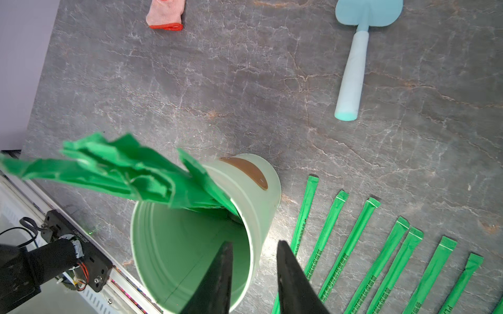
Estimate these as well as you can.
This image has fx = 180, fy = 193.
the pale blue trowel fingertip range: 28.3 centimetres
